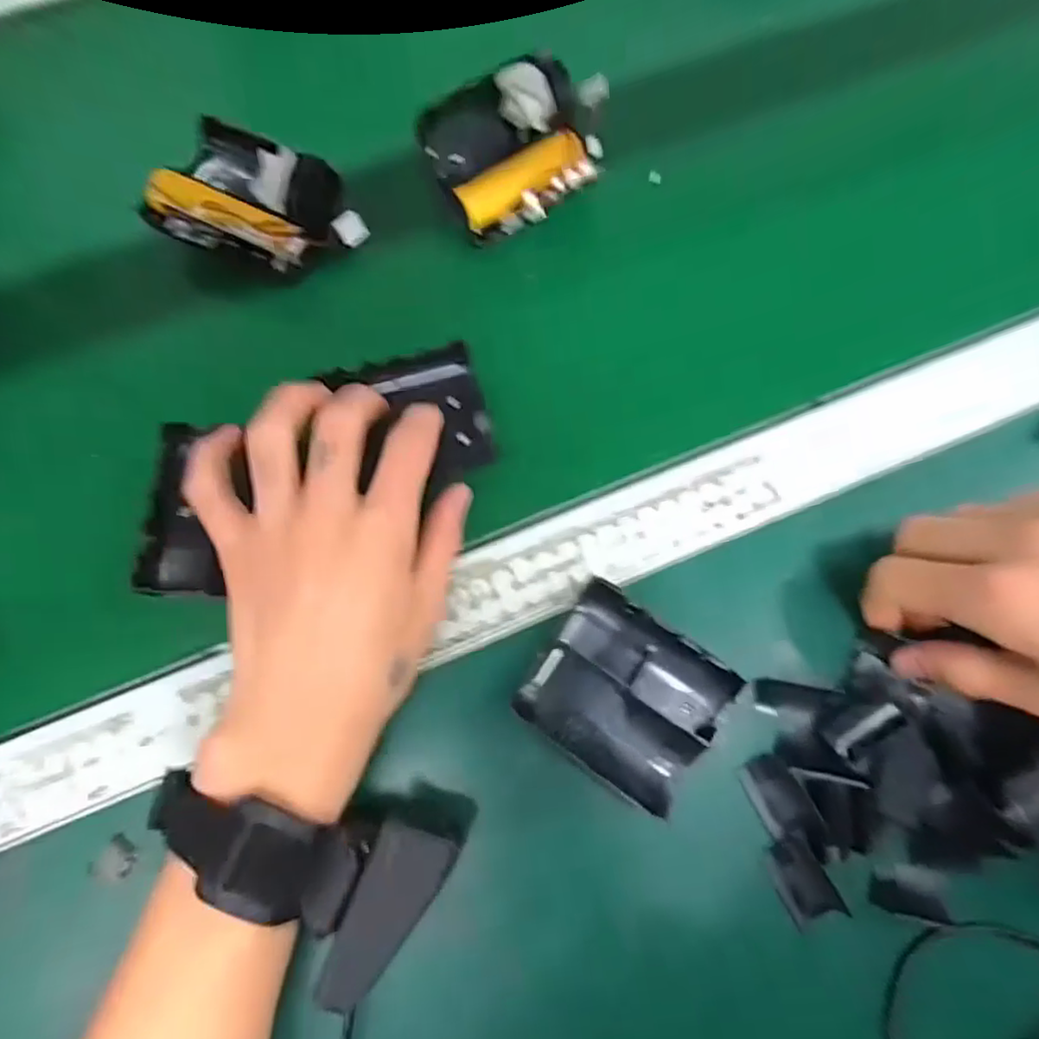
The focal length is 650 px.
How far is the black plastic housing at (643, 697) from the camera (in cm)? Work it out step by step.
Endpoints: (551, 645), (705, 752)
Real size ≈ 8.1 cm
Size in the image = √((705 - 551)² + (752 - 645)²) = 188 px
Depth = focal length · real size / size in the image = 650 · 8.1 / 188 = 28.0 cm
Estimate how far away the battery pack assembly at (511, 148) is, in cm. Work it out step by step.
Endpoints: (434, 176), (608, 84)
Real size ≈ 10.2 cm
Size in the image = √((608 - 434)² + (176 - 84)²) = 197 px
Depth = focal length · real size / size in the image = 650 · 10.2 / 197 = 33.7 cm
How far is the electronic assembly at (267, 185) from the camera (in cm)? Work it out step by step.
Endpoints: (158, 170), (360, 246)
Real size ≈ 11.0 cm
Size in the image = √((360 - 158)² + (246 - 170)²) = 216 px
Depth = focal length · real size / size in the image = 650 · 11.0 / 216 = 33.1 cm
